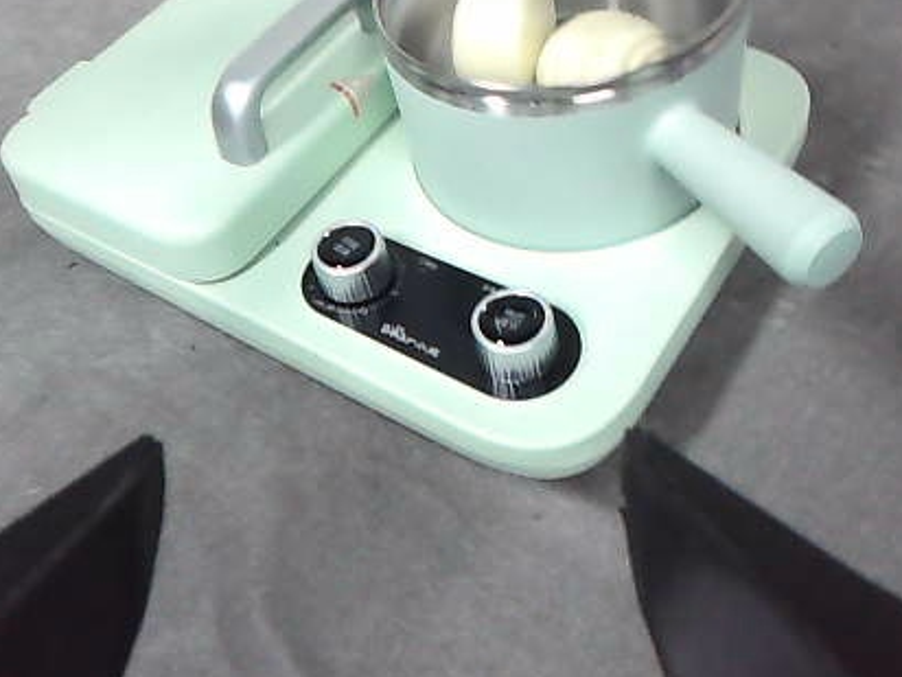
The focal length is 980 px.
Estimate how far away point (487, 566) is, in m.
0.397
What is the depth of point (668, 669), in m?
0.103
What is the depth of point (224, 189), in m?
0.455
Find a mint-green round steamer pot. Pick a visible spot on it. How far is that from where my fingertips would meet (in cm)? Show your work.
Where the fingertips would meet: at (395, 466), depth ≈ 12.3 cm
Mint-green round steamer pot: at (576, 167), depth ≈ 39.3 cm
Ahead = object depth - fingertip depth = 39.3 - 12.3 = 27.0 cm
Right of the fingertips ≈ 7.4 cm
Down from the fingertips ≈ -5.4 cm
Straight-line distance = √(ahead² + right² + down²) = √(27.0² + 7.4² + (-5.4)²) = 28.5 cm
